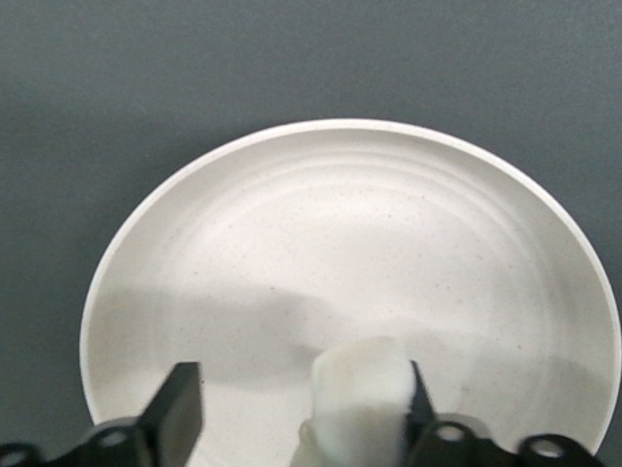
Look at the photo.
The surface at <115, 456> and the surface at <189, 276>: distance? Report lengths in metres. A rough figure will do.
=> 0.10m
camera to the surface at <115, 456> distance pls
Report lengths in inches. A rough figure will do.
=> 4in
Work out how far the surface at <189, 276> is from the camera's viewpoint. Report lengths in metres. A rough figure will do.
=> 0.21m
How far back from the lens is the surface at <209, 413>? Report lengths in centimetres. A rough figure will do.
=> 23cm
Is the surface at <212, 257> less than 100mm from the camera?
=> nope
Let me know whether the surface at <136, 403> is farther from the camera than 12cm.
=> yep
